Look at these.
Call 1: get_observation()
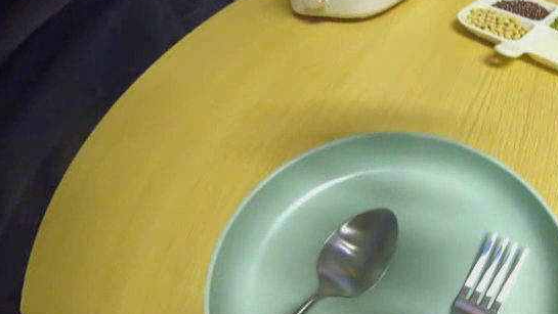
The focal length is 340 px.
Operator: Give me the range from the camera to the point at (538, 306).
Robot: About 11.4 centimeters from the camera.
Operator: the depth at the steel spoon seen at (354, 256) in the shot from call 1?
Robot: Roughly 17.2 centimeters from the viewpoint.
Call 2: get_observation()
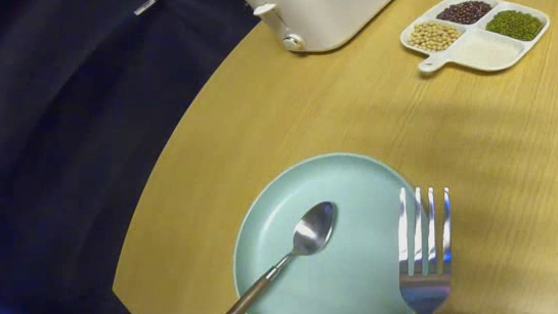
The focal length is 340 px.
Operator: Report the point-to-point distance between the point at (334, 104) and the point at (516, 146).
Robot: They're about 21.6 centimeters apart.
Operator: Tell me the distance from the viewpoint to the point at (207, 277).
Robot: About 38.0 centimeters.
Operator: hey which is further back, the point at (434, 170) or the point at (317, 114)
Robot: It's the point at (317, 114).
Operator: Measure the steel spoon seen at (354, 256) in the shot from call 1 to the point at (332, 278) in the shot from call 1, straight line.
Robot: Around 1.9 centimeters.
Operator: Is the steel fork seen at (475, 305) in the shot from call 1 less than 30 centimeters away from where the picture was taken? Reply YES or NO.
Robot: YES
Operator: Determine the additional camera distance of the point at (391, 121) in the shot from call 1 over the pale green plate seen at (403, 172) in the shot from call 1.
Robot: Around 4.7 centimeters, I think.
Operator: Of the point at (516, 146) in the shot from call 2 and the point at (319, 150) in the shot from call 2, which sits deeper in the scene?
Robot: The more distant is the point at (319, 150) in the shot from call 2.
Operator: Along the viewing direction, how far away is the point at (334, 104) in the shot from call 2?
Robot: 39.8 centimeters.
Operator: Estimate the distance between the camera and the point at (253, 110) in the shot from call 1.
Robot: Approximately 29.8 centimeters.
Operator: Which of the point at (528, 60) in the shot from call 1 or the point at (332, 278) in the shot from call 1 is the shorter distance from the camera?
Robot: That would be the point at (332, 278) in the shot from call 1.
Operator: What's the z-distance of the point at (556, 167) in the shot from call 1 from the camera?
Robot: It's about 16.9 centimeters away.
